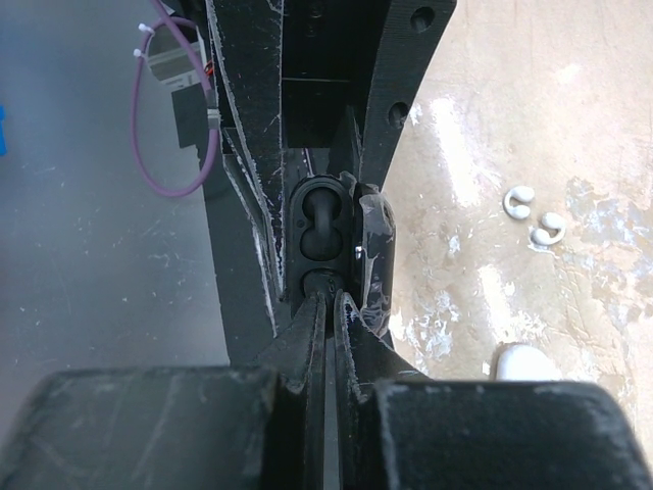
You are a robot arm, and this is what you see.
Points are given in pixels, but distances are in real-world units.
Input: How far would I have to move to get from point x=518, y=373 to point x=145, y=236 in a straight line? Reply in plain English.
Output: Point x=145, y=236 lies at a distance from point x=518, y=373 of about 42.8 cm.
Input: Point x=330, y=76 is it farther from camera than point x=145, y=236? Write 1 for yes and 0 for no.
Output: 0
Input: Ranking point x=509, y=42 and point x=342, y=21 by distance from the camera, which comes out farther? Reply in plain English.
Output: Between point x=509, y=42 and point x=342, y=21, the more distant from the lens is point x=509, y=42.
